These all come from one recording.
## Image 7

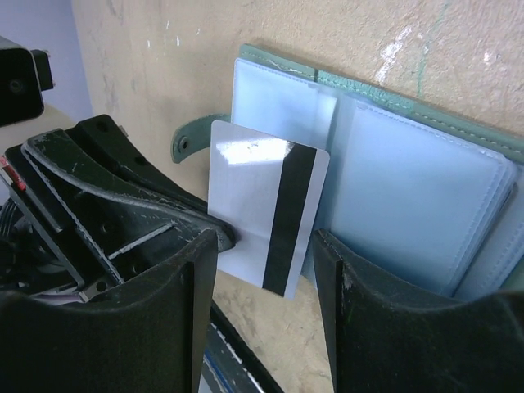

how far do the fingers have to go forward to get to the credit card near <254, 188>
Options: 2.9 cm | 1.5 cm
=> 1.5 cm
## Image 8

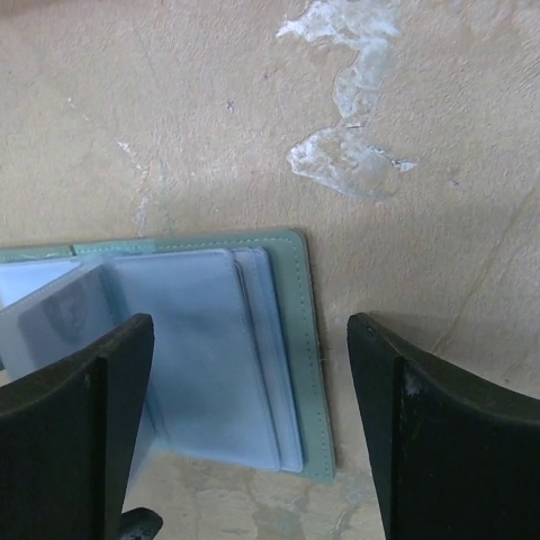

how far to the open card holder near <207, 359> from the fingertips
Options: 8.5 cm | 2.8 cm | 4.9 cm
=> 2.8 cm
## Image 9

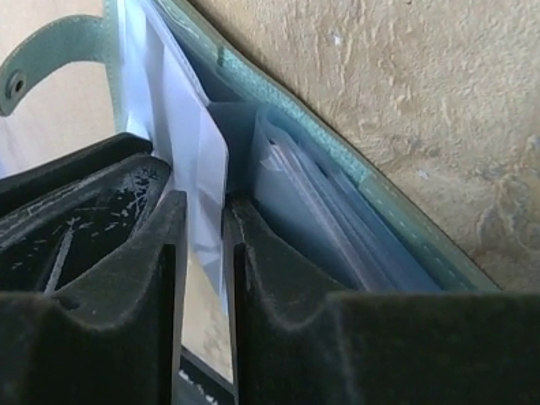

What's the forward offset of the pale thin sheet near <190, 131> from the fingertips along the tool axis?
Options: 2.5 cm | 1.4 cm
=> 1.4 cm
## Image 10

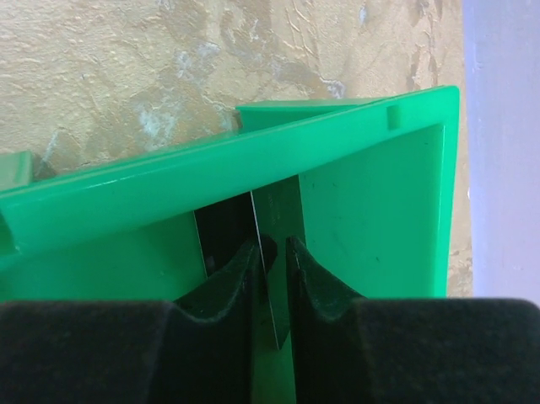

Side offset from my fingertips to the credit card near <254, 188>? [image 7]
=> left by 0.5 cm
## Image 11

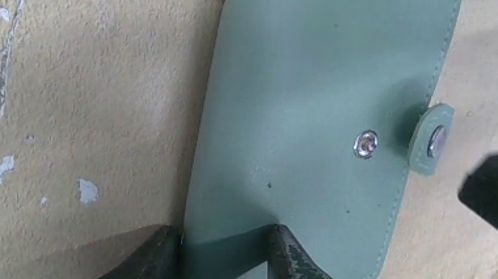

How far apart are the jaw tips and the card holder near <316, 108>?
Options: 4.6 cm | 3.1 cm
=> 4.6 cm
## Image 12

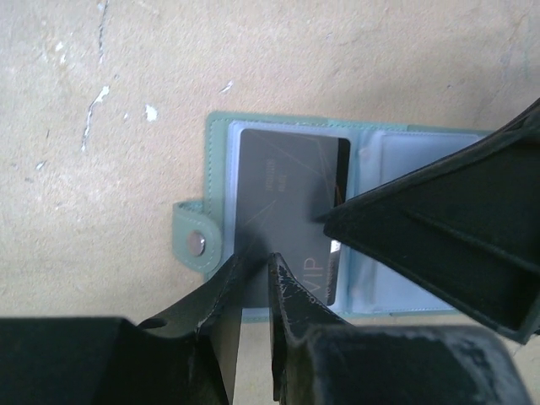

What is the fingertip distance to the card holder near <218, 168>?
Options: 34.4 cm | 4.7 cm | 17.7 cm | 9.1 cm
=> 4.7 cm
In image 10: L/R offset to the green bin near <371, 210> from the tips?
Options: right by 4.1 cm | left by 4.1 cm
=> right by 4.1 cm
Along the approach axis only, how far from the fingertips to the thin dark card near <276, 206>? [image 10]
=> 1.9 cm
